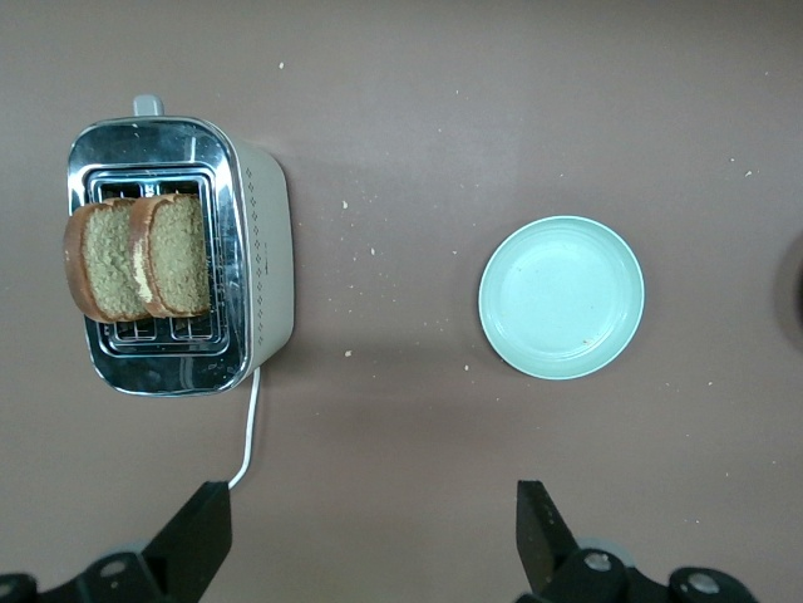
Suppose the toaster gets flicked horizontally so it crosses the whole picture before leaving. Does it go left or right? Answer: right
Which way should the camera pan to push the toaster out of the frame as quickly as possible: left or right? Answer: right
